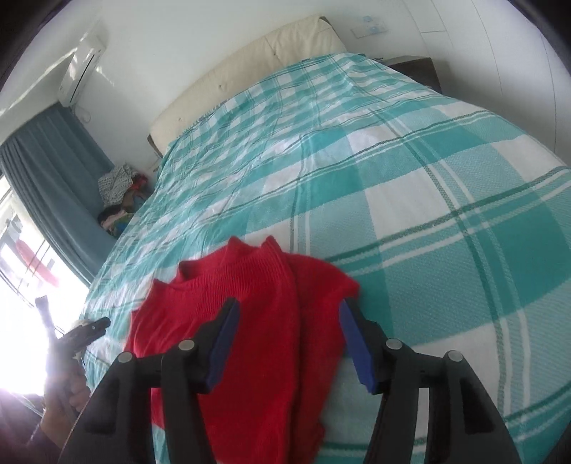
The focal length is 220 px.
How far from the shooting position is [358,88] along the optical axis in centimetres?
56.7

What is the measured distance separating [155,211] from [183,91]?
113.5 centimetres

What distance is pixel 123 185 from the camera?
5.645 ft

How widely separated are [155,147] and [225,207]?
5.826 feet

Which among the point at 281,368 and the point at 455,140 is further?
the point at 455,140

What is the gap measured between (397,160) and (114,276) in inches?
39.31

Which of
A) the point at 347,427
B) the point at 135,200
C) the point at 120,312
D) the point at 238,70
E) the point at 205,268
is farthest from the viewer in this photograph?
the point at 135,200

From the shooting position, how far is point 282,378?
0.484 ft

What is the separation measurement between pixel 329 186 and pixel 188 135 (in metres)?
1.429

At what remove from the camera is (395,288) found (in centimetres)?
15.4

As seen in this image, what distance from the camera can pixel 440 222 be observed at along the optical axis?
0.506 ft

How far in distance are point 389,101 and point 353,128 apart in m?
0.149

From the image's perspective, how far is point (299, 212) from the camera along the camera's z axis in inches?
11.00

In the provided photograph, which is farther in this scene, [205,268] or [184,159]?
[184,159]

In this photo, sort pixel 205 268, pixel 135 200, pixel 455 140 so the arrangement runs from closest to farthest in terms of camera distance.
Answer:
pixel 455 140
pixel 205 268
pixel 135 200

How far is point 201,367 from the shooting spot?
0.219ft

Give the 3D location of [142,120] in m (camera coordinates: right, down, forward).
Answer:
(-1.350, -1.155, 1.438)

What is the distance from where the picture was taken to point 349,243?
20.5 cm

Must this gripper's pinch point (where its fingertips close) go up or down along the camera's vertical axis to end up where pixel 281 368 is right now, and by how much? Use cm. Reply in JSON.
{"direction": "down", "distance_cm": 6.0}

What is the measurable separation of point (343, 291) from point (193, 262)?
26.1cm

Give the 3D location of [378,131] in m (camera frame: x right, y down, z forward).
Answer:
(0.146, -0.186, 0.300)

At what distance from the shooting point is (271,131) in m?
0.703

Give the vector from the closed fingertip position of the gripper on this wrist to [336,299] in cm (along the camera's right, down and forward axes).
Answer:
(3.6, 0.5, 3.5)

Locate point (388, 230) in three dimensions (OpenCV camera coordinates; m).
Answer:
(0.090, -0.014, 0.186)

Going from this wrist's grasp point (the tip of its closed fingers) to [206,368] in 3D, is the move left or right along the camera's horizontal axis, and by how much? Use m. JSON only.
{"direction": "left", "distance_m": 0.031}

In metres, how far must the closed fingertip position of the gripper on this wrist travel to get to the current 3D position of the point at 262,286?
0.093

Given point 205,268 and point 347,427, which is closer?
point 347,427
